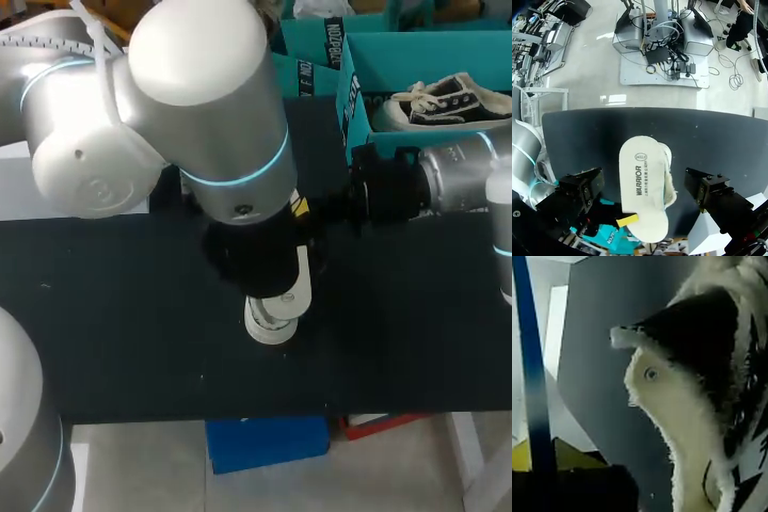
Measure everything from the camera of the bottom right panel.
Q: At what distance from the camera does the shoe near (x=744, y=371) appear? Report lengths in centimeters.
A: 12.0 centimeters
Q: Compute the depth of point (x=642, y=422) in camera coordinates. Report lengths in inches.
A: 14.4 inches
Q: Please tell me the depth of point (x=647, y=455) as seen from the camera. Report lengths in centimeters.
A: 35.0 centimeters
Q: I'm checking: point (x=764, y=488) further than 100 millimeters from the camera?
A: yes
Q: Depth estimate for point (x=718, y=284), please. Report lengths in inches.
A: 5.3 inches
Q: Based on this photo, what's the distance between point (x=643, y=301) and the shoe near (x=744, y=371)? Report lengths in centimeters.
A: 27.2 centimeters
